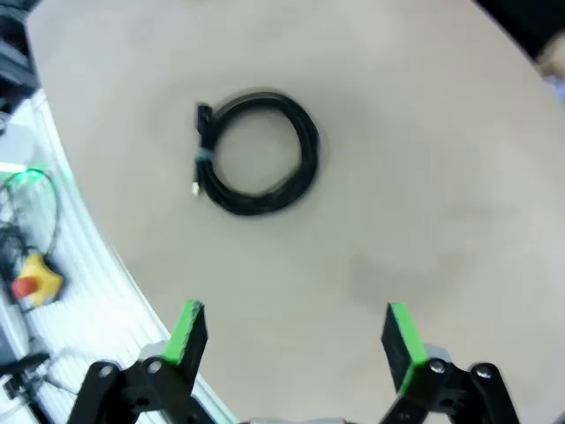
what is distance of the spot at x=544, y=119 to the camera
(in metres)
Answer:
0.299 metres
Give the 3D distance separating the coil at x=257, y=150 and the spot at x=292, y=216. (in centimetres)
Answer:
8.1 centimetres
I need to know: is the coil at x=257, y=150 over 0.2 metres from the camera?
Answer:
Yes
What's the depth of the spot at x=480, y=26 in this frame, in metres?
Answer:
0.316 metres
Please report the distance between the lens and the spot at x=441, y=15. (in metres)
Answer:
0.323 metres
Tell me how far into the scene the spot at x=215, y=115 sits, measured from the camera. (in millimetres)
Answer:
338 millimetres
